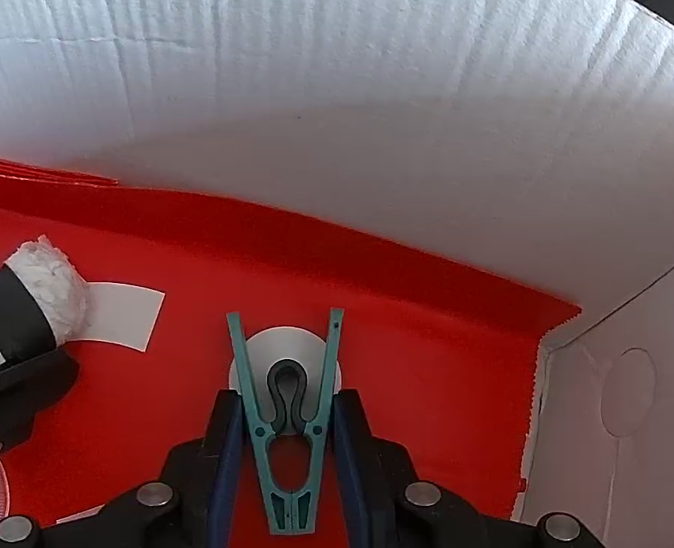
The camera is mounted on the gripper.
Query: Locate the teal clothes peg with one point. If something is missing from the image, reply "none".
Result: 289,409
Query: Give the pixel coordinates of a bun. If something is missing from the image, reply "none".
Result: none
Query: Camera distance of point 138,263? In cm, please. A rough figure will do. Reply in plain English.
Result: Approximately 14 cm.
